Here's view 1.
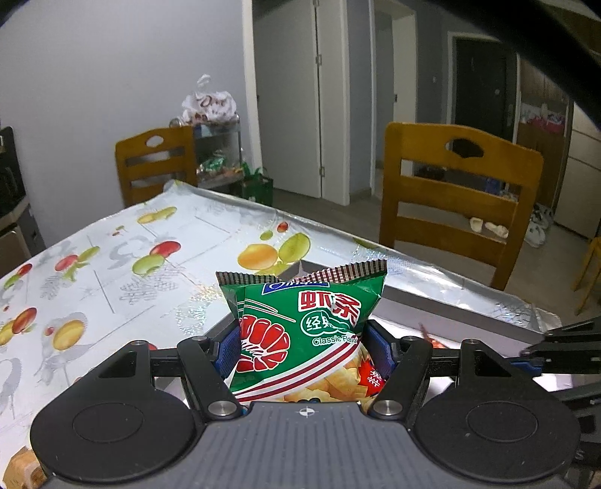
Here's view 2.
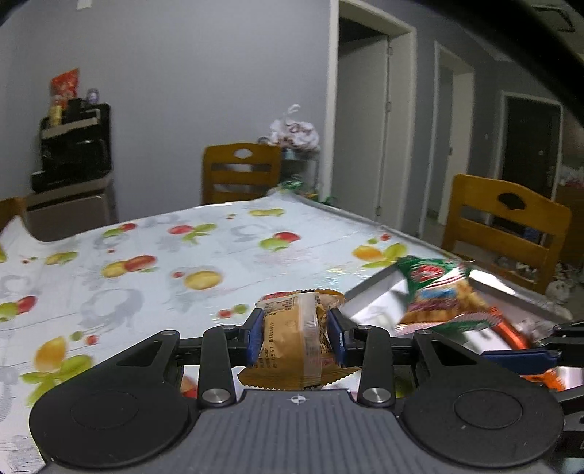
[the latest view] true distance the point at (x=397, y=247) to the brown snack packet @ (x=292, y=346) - 40 cm.
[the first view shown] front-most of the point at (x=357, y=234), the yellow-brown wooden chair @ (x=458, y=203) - The yellow-brown wooden chair @ (x=458, y=203).
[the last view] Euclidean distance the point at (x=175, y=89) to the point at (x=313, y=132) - 80 cm.
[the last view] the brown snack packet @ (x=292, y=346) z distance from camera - 12 cm.
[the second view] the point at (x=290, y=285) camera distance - 38 cm.
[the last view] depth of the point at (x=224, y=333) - 10 cm.
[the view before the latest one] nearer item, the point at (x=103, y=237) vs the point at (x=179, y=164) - The point at (x=103, y=237).
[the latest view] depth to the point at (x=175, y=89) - 114 cm.
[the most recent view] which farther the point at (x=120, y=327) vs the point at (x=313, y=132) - The point at (x=313, y=132).
